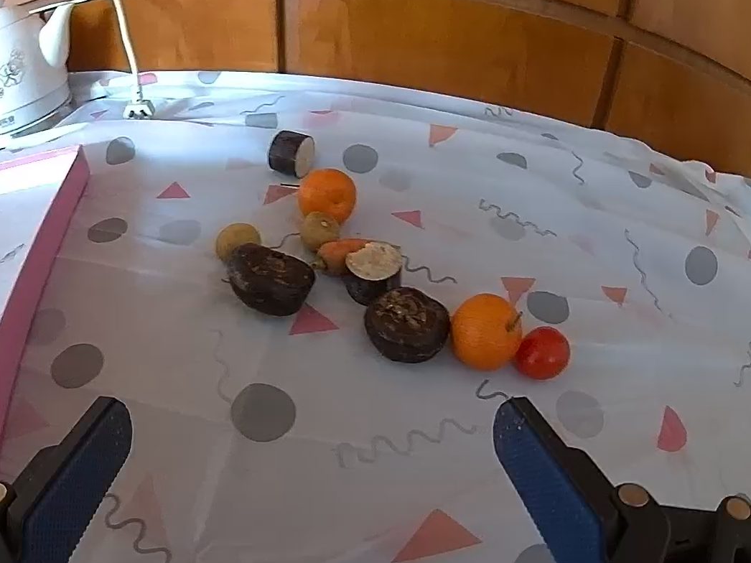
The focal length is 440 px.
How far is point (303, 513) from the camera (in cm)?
15.6
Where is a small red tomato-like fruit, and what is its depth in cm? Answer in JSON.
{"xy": [542, 353], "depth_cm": 19.8}
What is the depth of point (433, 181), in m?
0.353
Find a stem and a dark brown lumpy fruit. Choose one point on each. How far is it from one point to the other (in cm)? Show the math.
Stem: pixel (514, 322), depth ≈ 19.9 cm
Dark brown lumpy fruit: pixel (271, 279), depth ≈ 22.5 cm
Offset in the image plane ≈ 12.1 cm
Depth offset = 22.5 - 19.9 = 2.6 cm
Total distance = √(offset in the image plane² + depth offset²) = √(12.1² + 2.6²) = 12.4 cm
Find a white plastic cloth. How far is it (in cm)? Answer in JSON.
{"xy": [680, 285], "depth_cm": 25.0}
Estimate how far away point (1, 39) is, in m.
0.371
